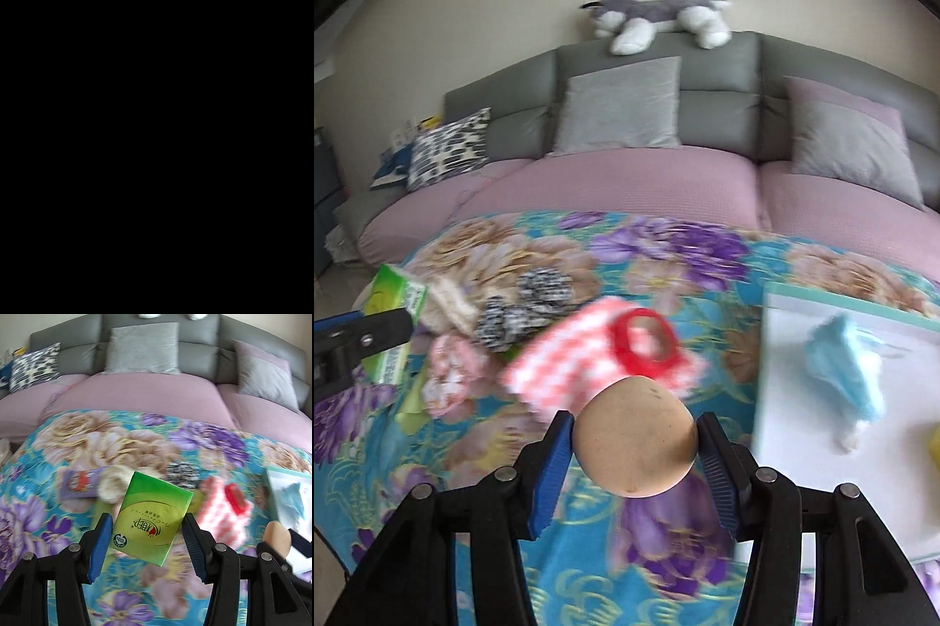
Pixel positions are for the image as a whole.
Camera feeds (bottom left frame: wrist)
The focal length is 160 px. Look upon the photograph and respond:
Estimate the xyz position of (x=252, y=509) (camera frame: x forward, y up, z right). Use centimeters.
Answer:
(26.3, -7.2, 18.5)

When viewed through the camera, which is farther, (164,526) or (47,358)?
(47,358)

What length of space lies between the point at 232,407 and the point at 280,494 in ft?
1.502

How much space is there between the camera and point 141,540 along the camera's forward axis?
0.368 ft

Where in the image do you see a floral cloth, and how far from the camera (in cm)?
(13, 504), 22.8 cm

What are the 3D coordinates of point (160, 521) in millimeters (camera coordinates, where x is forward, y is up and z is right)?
(113, -37, 3)

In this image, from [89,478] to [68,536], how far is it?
0.342ft

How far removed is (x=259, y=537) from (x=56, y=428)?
0.545m

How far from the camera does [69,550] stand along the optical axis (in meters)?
0.068

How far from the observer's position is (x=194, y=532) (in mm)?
91

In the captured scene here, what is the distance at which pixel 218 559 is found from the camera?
0.069 m

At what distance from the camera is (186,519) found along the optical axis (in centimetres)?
10.8

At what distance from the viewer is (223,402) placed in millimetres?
633

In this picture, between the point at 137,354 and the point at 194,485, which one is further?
the point at 137,354

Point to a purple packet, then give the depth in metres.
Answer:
(77, 483), 0.254 metres

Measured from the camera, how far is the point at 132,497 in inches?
4.59

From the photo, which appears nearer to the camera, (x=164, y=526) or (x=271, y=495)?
(x=164, y=526)

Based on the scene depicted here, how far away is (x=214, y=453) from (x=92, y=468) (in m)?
0.264

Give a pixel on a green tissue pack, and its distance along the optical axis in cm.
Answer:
[151,518], 11.3 cm

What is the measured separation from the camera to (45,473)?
28.2 cm
